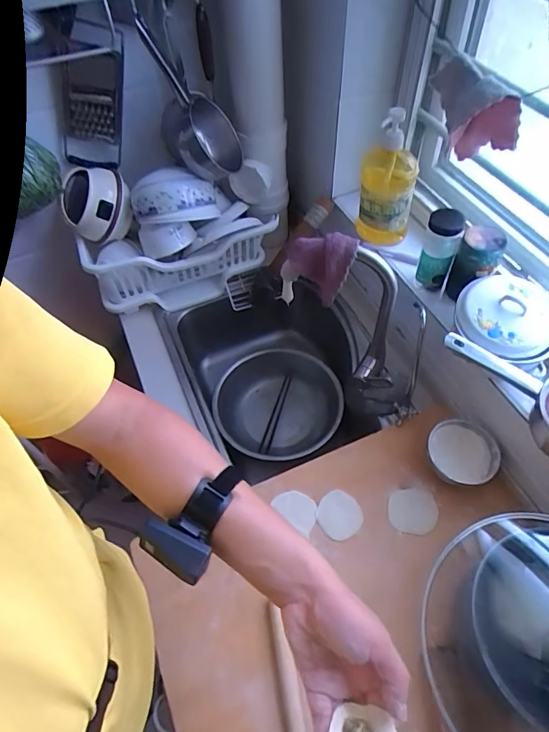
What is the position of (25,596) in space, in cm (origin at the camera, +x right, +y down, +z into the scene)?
(-17.3, 16.0, 30.7)

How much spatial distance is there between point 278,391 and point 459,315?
0.542 m

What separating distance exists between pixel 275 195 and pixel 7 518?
36.75 inches

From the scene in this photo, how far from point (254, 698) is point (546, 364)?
26.39 inches

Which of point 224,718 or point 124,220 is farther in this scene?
point 124,220

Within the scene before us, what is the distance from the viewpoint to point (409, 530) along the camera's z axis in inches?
29.57

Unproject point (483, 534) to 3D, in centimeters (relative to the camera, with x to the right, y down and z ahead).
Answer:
(34.1, 27.5, 72.2)

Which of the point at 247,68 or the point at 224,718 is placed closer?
the point at 224,718

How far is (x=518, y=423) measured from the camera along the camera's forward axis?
0.812 m

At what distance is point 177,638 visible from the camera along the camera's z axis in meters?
0.669

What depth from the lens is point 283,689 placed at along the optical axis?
2.021 ft

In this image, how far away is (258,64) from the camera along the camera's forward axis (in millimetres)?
985

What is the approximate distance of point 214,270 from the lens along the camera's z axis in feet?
3.587

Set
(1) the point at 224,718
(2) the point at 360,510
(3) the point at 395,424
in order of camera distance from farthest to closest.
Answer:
(3) the point at 395,424 > (2) the point at 360,510 > (1) the point at 224,718

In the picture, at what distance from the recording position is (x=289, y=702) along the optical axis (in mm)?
607

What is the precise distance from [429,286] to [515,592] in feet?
1.746

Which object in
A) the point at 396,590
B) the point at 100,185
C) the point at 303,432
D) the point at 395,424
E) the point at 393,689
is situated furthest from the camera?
the point at 303,432

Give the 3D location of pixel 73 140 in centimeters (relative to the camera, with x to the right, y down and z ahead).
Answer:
(-44.6, -50.1, 98.4)

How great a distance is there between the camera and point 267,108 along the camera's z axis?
1038mm

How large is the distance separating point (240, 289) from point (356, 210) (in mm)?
343

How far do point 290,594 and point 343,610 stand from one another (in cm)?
5.0

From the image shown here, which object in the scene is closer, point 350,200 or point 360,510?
point 360,510

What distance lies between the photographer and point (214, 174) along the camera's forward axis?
3.047 feet
